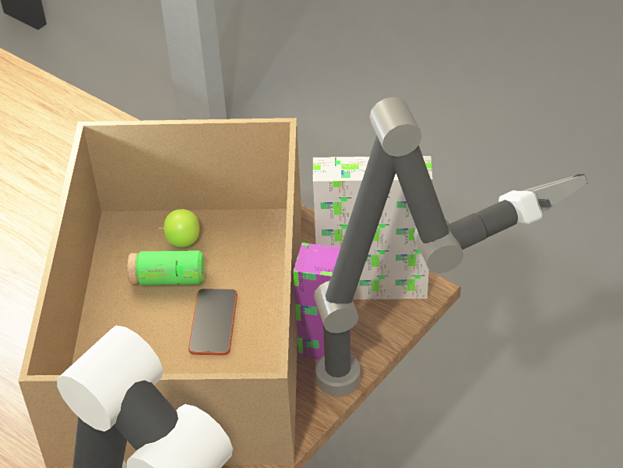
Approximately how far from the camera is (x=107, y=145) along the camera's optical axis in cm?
227.2

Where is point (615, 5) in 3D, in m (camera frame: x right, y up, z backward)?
(0.965, 0.725, -3.896)

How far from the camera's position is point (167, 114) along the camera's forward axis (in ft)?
11.761

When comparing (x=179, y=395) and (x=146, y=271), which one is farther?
(x=146, y=271)

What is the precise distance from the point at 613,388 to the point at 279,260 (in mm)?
977

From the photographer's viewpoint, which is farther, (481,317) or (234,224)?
(481,317)

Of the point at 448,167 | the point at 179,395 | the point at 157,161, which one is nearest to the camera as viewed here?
the point at 179,395

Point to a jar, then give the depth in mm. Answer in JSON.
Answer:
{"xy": [166, 267], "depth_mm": 2205}

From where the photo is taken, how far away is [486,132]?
3476 millimetres

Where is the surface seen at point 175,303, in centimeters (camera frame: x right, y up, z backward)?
(-24.5, -12.4, -221.5)

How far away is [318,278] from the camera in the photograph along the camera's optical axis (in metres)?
1.968

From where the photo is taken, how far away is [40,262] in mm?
2303

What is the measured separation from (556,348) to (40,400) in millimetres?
1449

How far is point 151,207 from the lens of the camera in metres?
2.383

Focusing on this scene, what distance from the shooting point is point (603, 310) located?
9.817 ft

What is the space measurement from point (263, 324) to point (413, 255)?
0.957 ft

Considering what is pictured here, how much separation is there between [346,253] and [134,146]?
59.9 cm

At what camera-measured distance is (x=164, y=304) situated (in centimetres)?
221.3
